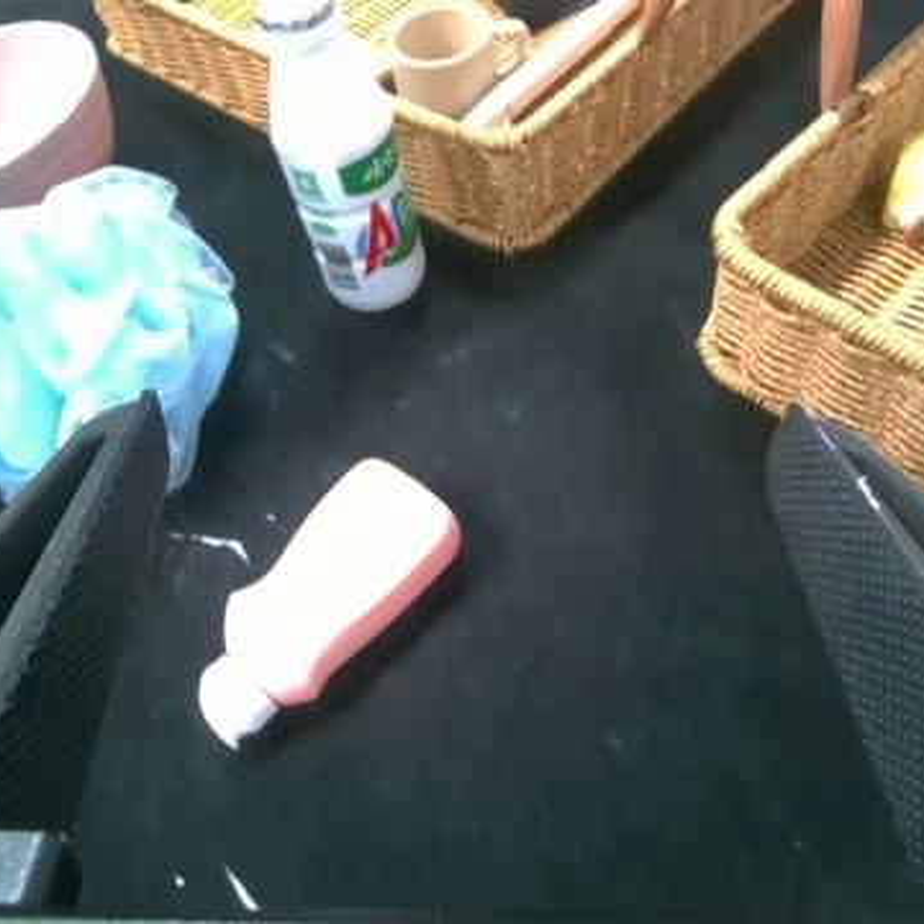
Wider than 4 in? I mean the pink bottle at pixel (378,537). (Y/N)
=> N
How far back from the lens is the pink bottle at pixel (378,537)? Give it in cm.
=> Roughly 31.4 cm
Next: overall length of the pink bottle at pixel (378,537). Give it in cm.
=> Roughly 11.4 cm
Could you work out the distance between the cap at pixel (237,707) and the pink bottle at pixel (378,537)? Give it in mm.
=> Roughly 79 mm
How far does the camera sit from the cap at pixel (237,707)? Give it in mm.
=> Roughly 298 mm
